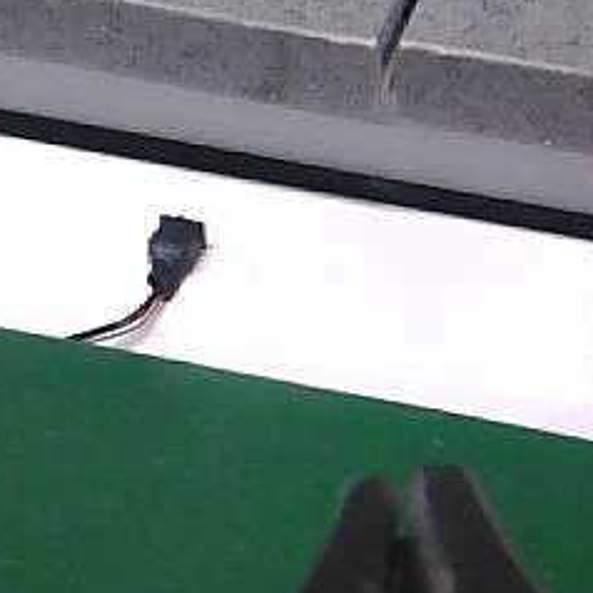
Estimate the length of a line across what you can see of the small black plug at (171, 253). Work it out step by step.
Physical span ≈ 3.4 cm
Edges: (154, 288), (188, 221)
Span in the image = √((188 - 154)² + (288 - 221)²) = 75 px
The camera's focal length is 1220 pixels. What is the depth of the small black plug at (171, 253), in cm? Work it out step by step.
Depth = focal length · physical span / span in the image = 1220 · 3.4 / 75 = 55.3 cm
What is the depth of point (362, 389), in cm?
49.4
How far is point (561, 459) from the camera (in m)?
0.38
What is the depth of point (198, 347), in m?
0.51
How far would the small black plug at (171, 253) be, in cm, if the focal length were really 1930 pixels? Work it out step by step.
Depth = focal length · physical span / span in the image = 1930 · 3.4 / 75 = 87.5 cm
